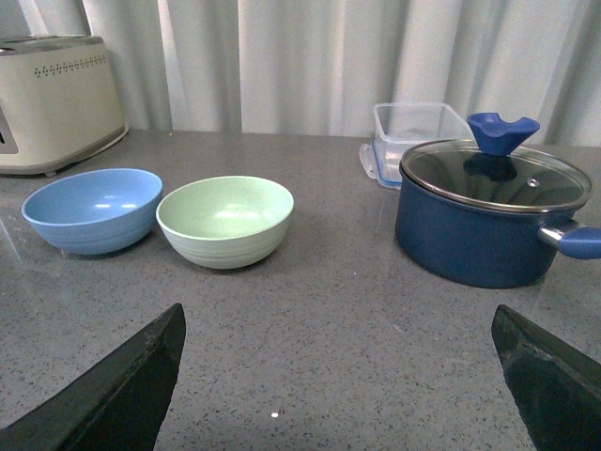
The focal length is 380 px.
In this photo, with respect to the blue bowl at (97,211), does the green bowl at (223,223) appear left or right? right
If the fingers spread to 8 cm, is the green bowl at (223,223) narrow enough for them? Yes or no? no
